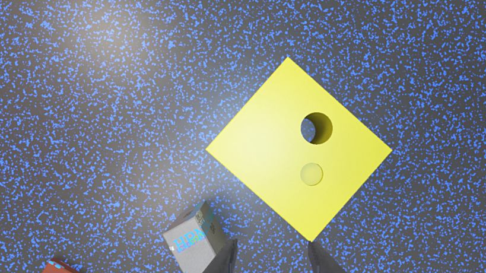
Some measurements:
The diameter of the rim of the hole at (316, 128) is 2.1 cm.
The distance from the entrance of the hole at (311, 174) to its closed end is 0.4 cm.
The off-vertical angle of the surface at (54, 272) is 90 deg.
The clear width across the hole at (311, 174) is 1.5 cm.
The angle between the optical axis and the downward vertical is 1 deg.
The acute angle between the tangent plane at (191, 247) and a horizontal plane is 0 deg.
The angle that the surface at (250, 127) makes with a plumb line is 90 deg.
